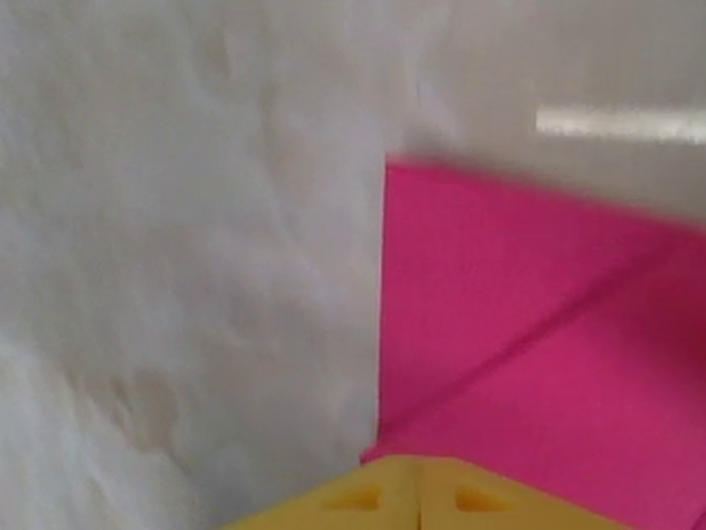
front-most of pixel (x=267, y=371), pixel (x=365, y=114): pixel (x=365, y=114)
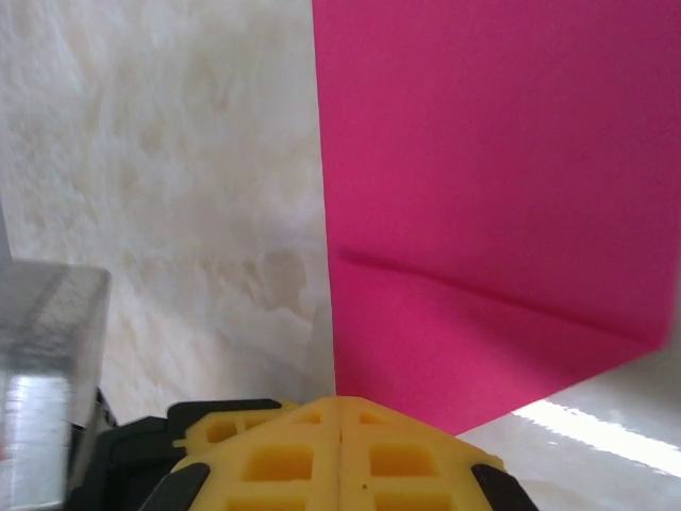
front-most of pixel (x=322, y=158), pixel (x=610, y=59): pixel (x=610, y=59)
